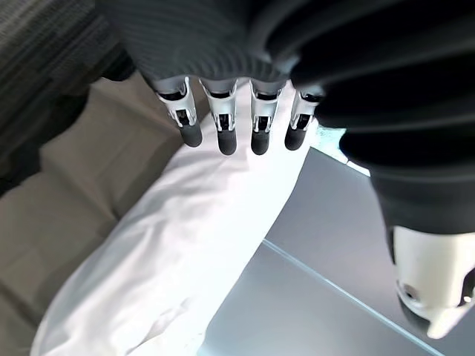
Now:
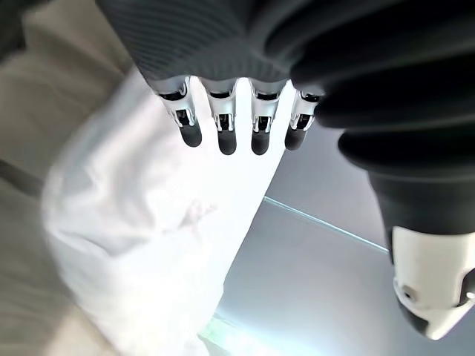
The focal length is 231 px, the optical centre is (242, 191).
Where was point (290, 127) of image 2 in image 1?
on the gripper
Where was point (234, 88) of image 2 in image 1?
on the gripper
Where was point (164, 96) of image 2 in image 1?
on the gripper
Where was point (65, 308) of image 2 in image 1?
out of view
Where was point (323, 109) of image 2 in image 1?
on the gripper
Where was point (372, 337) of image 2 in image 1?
out of view
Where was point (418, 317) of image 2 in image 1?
on the gripper
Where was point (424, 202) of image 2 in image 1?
on the gripper
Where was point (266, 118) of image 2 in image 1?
on the gripper
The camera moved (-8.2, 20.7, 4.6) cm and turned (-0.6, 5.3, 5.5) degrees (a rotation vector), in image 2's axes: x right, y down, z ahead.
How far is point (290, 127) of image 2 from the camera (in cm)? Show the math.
In image 1: it moves with the camera, so can't triangulate
Estimated depth ≈ 14.4 cm
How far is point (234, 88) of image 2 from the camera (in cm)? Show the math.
In image 1: it moves with the camera, so can't triangulate
Estimated depth ≈ 11.7 cm
